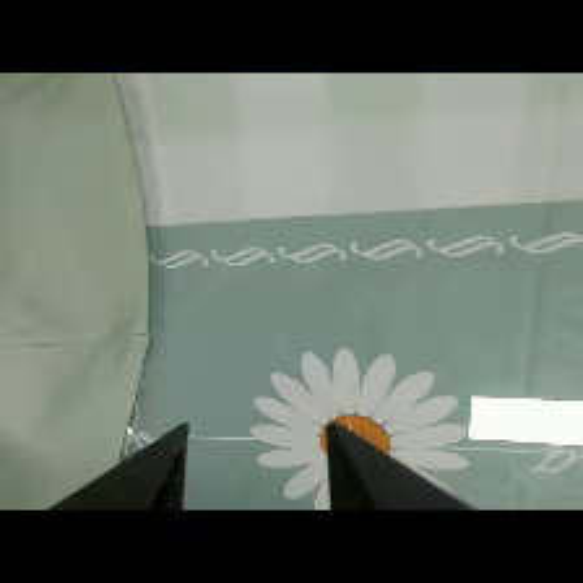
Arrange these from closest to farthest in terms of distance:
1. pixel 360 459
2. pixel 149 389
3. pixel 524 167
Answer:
pixel 360 459 → pixel 524 167 → pixel 149 389

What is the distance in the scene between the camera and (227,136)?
0.927 ft

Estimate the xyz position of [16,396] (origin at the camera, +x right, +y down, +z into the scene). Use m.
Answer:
(-0.152, 0.046, 0.385)

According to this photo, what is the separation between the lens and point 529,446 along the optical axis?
319mm

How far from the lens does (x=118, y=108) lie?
11.36 inches

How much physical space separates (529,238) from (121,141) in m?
0.199

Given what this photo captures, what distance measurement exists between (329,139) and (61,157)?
0.138 m

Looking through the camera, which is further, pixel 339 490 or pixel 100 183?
pixel 100 183

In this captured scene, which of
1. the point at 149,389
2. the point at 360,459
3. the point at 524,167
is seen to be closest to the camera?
the point at 360,459

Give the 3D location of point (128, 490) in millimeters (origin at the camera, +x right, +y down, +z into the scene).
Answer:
(-29, 39, 140)

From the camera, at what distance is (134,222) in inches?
12.36

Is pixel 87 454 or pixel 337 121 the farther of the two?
pixel 87 454

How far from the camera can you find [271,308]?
1.040 feet

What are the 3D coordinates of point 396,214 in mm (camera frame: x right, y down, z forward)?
(68, -52, 281)

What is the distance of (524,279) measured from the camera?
11.08 inches

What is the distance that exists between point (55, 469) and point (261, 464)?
145 millimetres

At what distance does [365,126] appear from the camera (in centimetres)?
26.6

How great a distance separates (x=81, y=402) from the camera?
0.377m

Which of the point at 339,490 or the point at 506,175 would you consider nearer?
the point at 339,490

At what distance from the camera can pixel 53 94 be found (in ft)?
0.962

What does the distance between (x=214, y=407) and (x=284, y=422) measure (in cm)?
4.3

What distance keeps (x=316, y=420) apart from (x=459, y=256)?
121 mm

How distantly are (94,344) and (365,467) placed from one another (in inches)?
9.26
